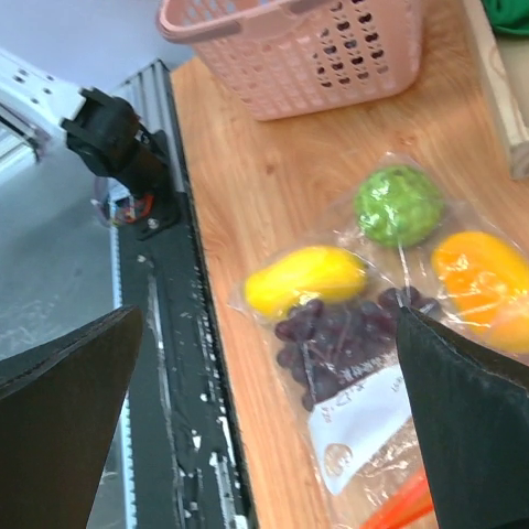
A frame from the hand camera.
If the photo were rotated a quarter turn counterclockwise, would the green ball end up nearer the bottom or top?
=> top
Compared with the right side of the image, does the left side show less or more of the green ball?
=> less
